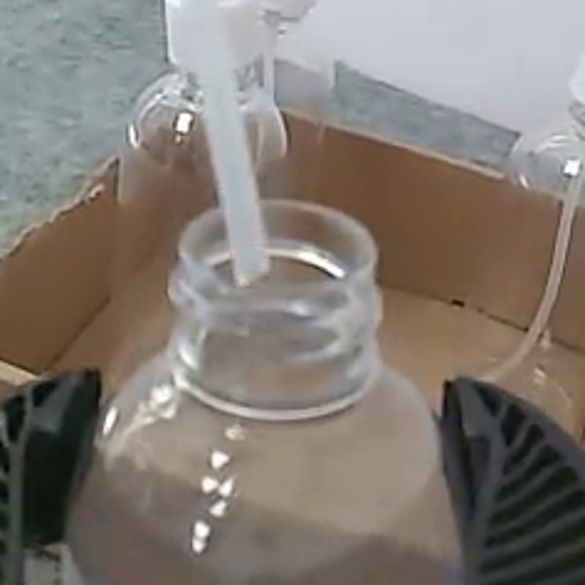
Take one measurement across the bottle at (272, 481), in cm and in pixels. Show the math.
Physical size ≈ 3.8 cm
Endpoints: (82, 481), (443, 481)
Size in the image = 443 − 82 = 361 px
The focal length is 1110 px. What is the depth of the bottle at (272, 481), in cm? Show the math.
Distance from the camera = focal length × physical size ÷ size in the image = 1110 × 3.8 ÷ 361 = 11.7 cm
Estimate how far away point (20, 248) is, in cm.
29.2
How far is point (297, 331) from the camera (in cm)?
11.1
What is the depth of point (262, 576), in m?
0.112
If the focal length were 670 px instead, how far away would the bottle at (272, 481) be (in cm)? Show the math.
Distance from the camera = focal length × physical size ÷ size in the image = 670 × 3.8 ÷ 361 = 7.1 cm
